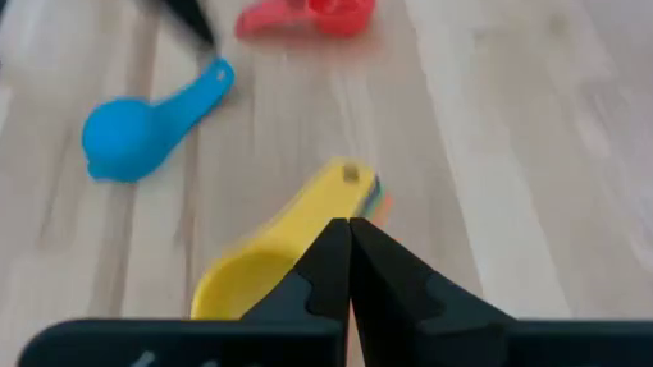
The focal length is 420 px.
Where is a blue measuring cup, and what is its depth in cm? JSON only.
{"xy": [133, 131], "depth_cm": 30.2}
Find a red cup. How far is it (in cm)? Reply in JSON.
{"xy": [336, 3], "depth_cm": 35.4}
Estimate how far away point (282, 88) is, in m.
0.339
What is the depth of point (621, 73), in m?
0.301
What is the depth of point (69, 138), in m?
0.347
